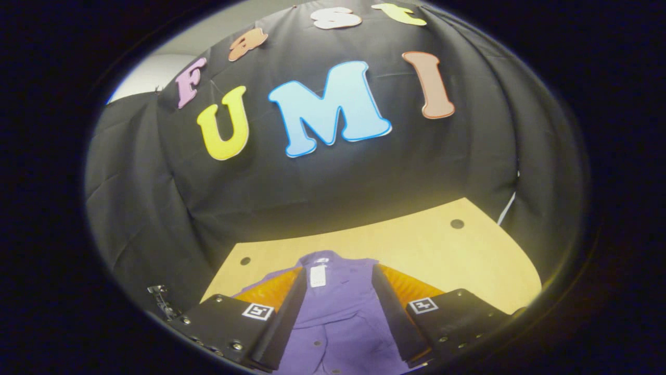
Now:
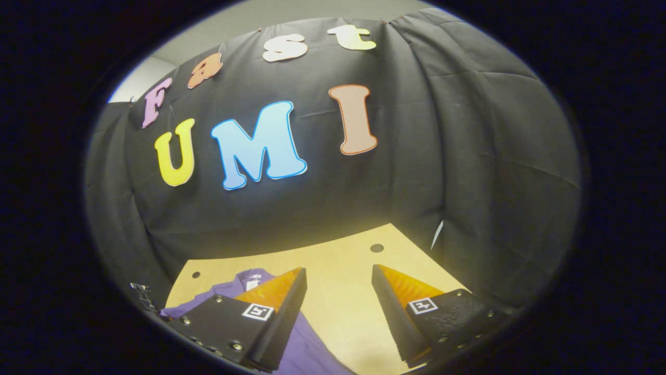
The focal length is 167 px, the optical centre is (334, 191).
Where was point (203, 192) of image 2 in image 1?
[259, 164]
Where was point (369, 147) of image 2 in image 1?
[449, 112]
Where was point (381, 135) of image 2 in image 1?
[457, 102]
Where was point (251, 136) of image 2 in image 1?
[320, 96]
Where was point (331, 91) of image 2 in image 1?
[404, 55]
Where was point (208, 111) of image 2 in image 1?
[261, 77]
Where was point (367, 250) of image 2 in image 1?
[447, 226]
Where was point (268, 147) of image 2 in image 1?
[343, 106]
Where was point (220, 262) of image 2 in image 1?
[276, 243]
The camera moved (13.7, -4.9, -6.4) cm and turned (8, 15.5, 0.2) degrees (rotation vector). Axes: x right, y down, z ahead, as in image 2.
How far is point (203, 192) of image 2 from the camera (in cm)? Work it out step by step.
In image 1: (259, 164)
Lens distortion: too large to triangulate
Depth ≈ 54.7 cm
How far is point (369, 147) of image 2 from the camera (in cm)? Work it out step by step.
In image 1: (449, 112)
Lens distortion: too large to triangulate
Depth ≈ 63.8 cm
